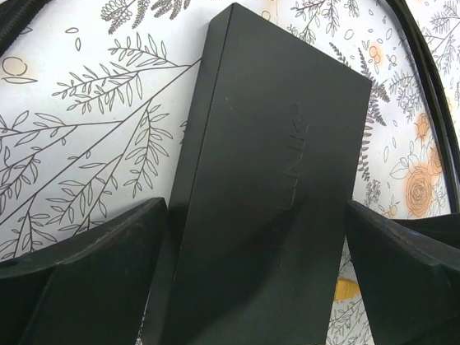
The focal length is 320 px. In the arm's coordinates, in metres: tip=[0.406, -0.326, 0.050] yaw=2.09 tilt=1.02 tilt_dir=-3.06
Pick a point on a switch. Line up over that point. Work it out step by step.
Switch: at (271, 157)
Spot straight below the gripper: (251, 207)
Gap right in the picture ≈ 0.010 m
Gap up in the picture ≈ 0.024 m
Picture right, in the arm's axes = (cos(yaw), sin(yaw)) = (cos(2.09), sin(2.09)) = (-0.496, 0.868)
Picture up, in the arm's axes = (-sin(yaw), cos(yaw)) = (-0.868, -0.496)
Move = gap right × picture right + gap up × picture up = 0.010 × (-0.496, 0.868) + 0.024 × (-0.868, -0.496) = (-0.026, -0.003) m
Goal = tip + move = (0.406, -0.326) + (-0.026, -0.003) = (0.380, -0.329) m
Distance to move = √((-0.026)² + (-0.003)²) = 0.026 m
Lined up before the move (within 0.02 m)? 0.026 ≥ 0.02, so no
